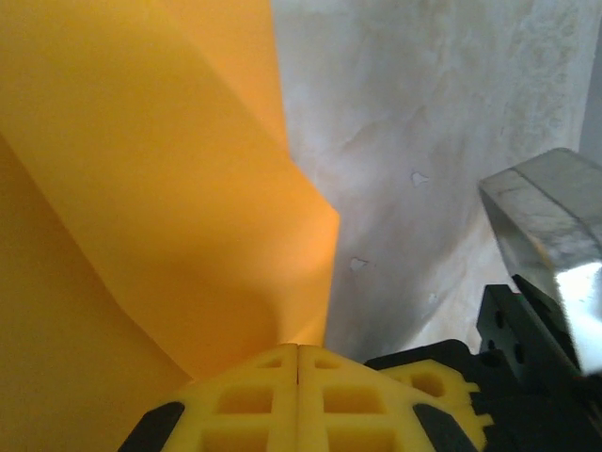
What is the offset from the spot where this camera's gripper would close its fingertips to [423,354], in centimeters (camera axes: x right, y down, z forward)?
(4.5, 1.0, 3.6)

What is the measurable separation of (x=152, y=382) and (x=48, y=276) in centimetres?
3.0

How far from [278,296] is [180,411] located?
31 millimetres

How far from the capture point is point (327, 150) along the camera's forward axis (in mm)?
116

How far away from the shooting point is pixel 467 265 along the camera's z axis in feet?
0.767

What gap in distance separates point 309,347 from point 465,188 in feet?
0.519

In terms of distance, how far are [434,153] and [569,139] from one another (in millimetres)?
347

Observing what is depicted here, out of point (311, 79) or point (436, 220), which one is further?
point (436, 220)

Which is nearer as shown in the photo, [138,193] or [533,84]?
[138,193]

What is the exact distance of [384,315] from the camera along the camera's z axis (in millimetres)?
164

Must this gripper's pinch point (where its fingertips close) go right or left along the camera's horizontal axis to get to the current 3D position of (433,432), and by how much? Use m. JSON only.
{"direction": "right", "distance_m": 0.021}

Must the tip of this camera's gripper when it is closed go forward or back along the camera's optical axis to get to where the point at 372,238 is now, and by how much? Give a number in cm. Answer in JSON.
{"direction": "forward", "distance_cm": 5.1}

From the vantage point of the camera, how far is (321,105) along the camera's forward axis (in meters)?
0.110

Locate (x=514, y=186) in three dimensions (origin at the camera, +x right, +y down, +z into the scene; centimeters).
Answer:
(5.5, -1.0, 9.1)

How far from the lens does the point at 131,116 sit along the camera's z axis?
2.48 inches

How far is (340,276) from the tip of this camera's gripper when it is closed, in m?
0.046

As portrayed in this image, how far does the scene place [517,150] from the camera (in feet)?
0.887

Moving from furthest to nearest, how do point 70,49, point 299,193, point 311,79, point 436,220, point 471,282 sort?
1. point 471,282
2. point 436,220
3. point 311,79
4. point 299,193
5. point 70,49

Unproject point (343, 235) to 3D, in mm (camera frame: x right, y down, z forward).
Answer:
(17, 2, 131)

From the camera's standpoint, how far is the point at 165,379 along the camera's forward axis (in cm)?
7.8

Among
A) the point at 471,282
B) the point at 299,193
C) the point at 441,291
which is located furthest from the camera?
the point at 471,282

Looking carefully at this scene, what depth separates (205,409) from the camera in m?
0.063

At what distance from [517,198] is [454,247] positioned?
13.1 centimetres

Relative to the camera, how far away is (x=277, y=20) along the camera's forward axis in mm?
93

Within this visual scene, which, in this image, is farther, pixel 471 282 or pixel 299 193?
pixel 471 282

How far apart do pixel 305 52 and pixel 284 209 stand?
1.95 inches

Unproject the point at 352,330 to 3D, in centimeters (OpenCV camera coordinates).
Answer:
(2.3, 4.0, 14.7)
